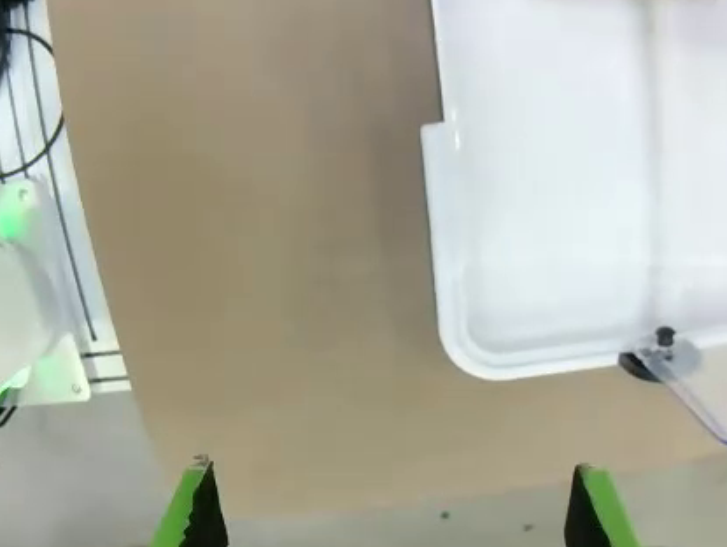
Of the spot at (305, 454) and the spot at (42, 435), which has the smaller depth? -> The spot at (305, 454) is closer.
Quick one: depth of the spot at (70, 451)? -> Around 159.7 cm.
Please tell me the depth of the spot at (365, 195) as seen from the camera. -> It's about 42.3 cm away.
